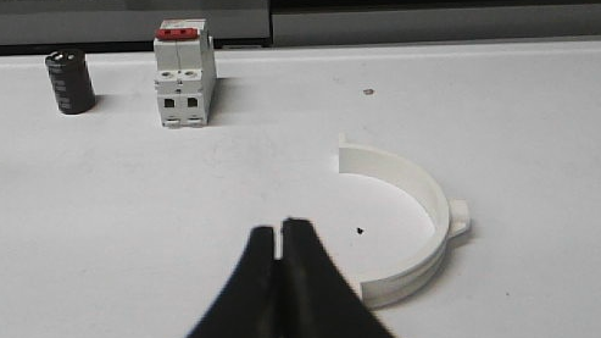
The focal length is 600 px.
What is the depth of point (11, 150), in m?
0.453
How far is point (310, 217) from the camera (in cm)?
37.7
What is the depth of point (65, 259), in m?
0.355
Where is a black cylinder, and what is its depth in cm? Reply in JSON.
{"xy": [67, 70], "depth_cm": 47.4}
